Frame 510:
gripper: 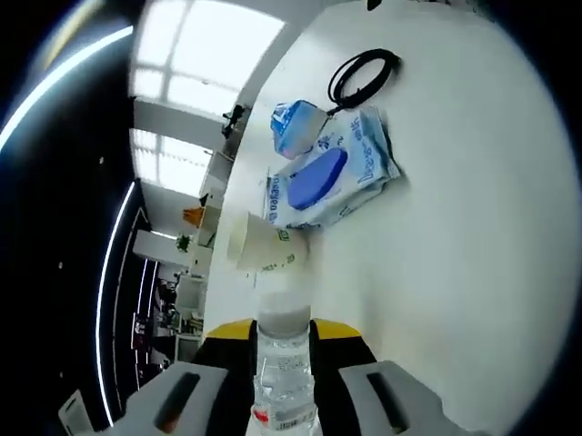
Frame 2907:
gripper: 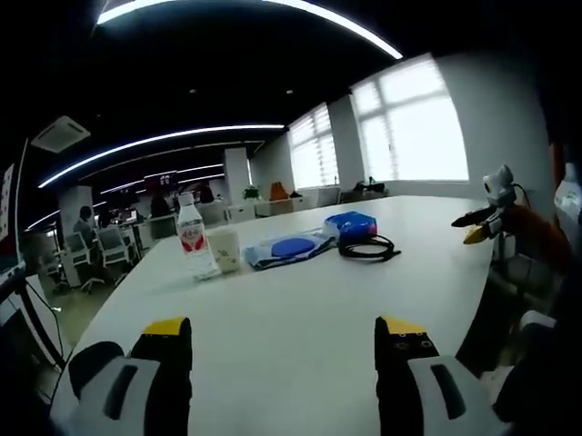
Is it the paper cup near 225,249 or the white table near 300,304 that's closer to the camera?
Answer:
The white table
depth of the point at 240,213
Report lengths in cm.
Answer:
302.4 centimeters
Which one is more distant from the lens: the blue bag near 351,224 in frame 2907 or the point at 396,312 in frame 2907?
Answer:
The blue bag near 351,224 in frame 2907
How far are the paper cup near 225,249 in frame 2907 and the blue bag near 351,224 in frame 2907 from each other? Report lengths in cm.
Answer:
32.9 centimeters
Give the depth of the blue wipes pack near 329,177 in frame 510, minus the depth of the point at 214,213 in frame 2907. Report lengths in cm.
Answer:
-256.5 centimeters
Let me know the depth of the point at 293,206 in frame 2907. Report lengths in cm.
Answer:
358.0 centimeters
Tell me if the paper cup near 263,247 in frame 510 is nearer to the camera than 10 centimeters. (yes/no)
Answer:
No
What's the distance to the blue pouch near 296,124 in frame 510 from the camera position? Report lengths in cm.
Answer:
27.8 centimeters
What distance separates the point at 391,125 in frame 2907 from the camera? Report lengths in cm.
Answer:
229.5 centimeters
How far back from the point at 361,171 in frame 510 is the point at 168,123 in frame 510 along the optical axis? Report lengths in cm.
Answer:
214.4 centimeters
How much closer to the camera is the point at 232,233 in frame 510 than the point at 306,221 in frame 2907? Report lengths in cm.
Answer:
66.4 centimeters
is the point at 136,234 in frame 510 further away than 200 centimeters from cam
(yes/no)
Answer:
Yes
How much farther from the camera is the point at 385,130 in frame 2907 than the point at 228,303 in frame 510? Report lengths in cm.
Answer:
194.0 centimeters
